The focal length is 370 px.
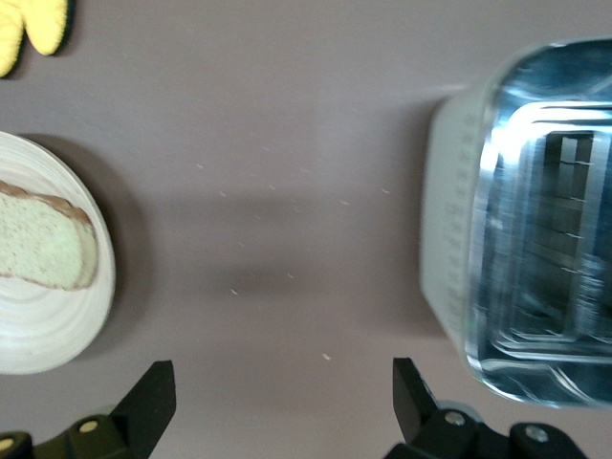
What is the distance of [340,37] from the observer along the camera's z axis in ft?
1.292

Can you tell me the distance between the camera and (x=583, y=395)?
0.256 m

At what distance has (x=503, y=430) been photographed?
458 mm

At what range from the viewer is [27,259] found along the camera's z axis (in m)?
0.435

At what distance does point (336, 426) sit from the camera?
0.475 m

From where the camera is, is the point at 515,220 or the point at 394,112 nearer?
the point at 515,220

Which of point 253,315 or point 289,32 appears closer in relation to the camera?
point 289,32

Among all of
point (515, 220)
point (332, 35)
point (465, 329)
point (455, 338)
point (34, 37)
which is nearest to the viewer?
point (515, 220)

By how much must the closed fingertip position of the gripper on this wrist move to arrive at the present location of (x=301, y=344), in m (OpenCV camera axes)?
(0.003, 0.081, 0.295)

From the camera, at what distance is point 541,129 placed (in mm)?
227

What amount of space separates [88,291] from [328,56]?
39.3cm

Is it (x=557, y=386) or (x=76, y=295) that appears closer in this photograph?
(x=557, y=386)

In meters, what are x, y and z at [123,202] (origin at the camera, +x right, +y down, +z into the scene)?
(-0.225, -0.035, 0.449)

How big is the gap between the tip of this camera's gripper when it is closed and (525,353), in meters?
0.186

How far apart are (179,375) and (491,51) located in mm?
532

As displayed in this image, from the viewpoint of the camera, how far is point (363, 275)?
437 millimetres

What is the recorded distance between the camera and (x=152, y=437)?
128mm

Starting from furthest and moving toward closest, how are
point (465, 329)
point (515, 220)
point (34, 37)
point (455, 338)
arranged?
point (34, 37), point (455, 338), point (465, 329), point (515, 220)

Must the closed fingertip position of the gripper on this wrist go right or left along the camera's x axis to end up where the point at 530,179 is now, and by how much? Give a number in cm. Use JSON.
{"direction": "right", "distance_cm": 15.3}

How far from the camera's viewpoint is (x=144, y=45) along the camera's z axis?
16.33 inches

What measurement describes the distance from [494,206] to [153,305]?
409 millimetres

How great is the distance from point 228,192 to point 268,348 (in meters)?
0.200

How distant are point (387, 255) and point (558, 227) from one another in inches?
7.80

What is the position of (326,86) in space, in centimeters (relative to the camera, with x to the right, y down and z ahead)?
(2.0, -15.8, 40.4)

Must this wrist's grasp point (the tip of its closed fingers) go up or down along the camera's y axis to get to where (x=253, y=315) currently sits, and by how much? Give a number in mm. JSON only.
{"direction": "down", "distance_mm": 44}

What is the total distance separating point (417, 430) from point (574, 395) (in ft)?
0.709

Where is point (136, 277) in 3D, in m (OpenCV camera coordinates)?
(-0.218, 0.059, 0.466)
